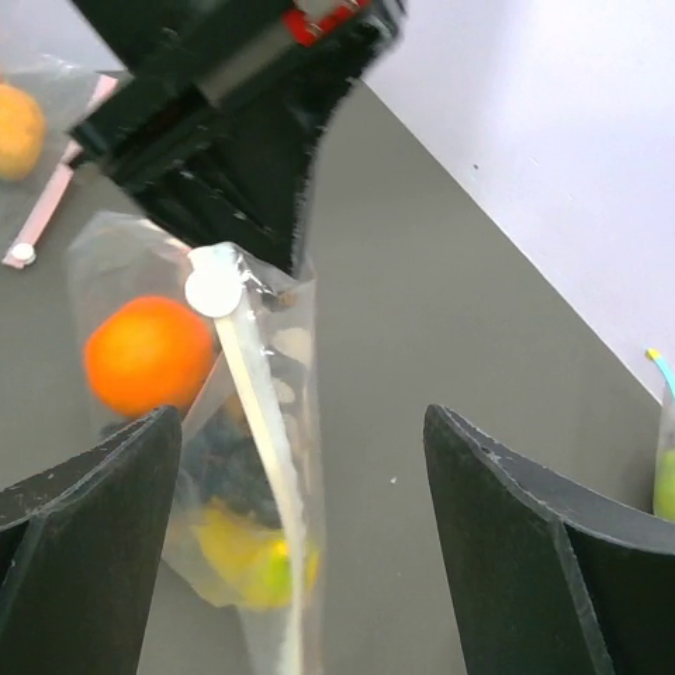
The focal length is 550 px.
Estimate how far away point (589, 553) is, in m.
0.062
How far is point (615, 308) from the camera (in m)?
0.689
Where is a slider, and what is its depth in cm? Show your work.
Location: (214, 291)
Edge pixels: (186, 281), (243, 281)
Apparent span = 243 - 186 = 57 px
Actual span ≈ 1.8 cm
Depth = focal length × actual span / apparent span = 550 × 1.8 / 57 = 17.4 cm
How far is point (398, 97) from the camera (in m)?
0.849
